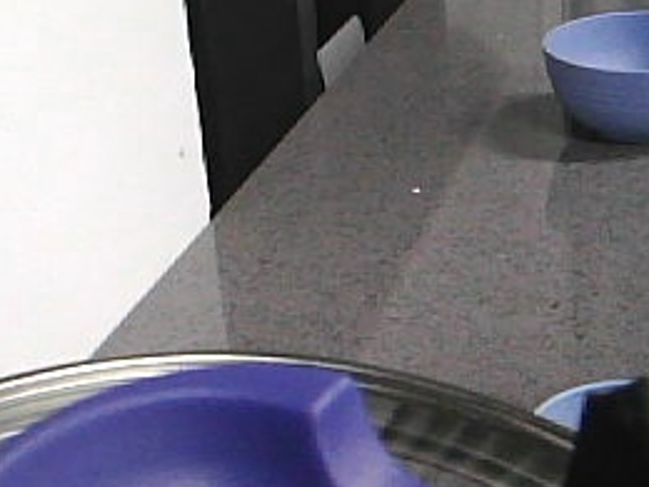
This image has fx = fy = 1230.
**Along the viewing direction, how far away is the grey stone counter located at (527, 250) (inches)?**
approximately 31.3 inches

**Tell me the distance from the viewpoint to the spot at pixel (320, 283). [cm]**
approximately 77.3 centimetres

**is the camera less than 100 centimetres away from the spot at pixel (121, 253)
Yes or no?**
yes

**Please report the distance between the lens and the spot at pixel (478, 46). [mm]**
approximately 1158 millimetres

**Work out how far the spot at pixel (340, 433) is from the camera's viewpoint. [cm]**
approximately 11.8 centimetres

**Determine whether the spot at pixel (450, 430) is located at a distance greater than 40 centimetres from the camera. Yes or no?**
no

